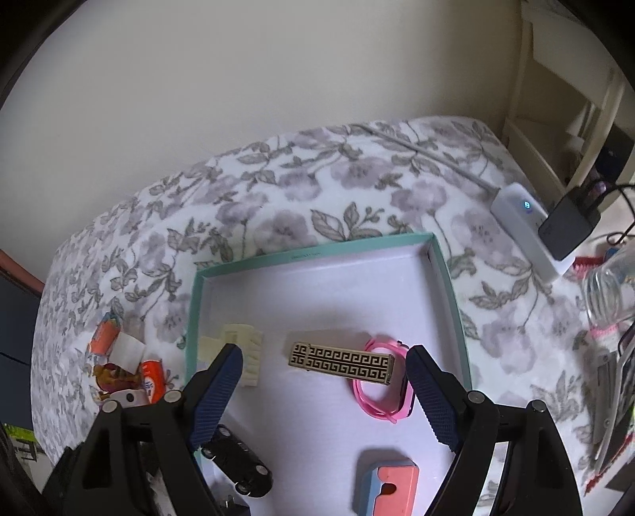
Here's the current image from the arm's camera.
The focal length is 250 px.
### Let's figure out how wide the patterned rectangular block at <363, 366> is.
About 1.9 cm

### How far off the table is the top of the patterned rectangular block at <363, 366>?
About 3.9 cm

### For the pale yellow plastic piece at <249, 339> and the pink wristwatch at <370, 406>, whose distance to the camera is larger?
The pale yellow plastic piece

